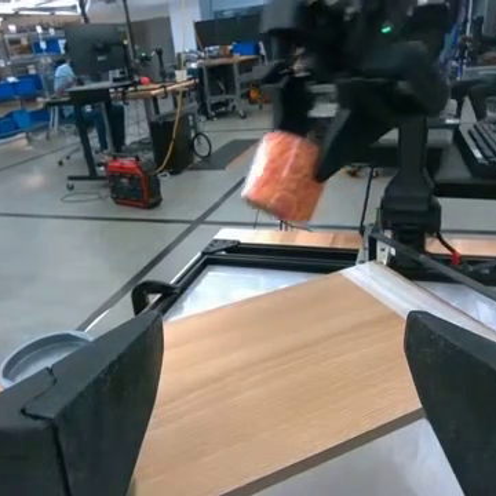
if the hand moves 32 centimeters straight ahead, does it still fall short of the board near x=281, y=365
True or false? false
